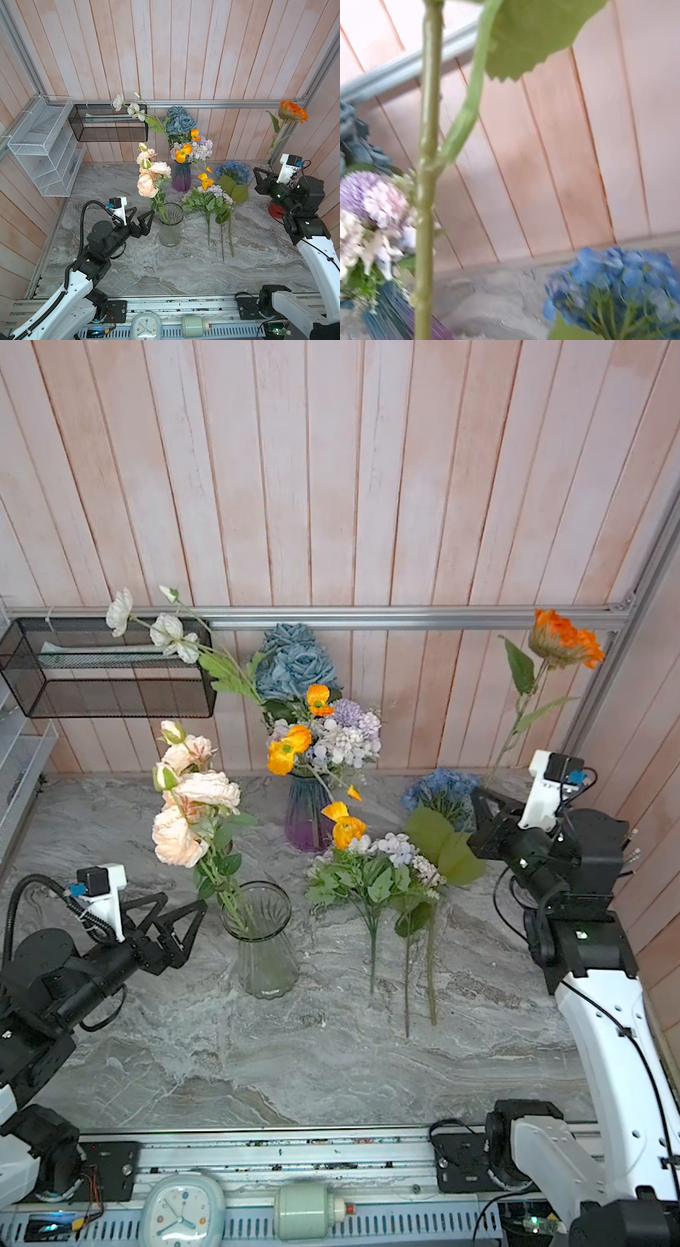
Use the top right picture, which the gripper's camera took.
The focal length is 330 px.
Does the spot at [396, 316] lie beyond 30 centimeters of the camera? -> yes
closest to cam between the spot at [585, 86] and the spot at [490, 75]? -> It looks like the spot at [490, 75] is nearer.
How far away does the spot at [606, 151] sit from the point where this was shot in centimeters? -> Estimated at 52.4 centimeters.
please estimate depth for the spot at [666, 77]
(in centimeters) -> Its depth is about 47.2 centimeters.
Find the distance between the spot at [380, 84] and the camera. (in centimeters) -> 46.8 centimeters from the camera.
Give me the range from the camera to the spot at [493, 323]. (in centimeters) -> 53.9 centimeters, roughly.
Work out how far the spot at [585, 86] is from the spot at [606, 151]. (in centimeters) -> Estimated: 9.5 centimeters.
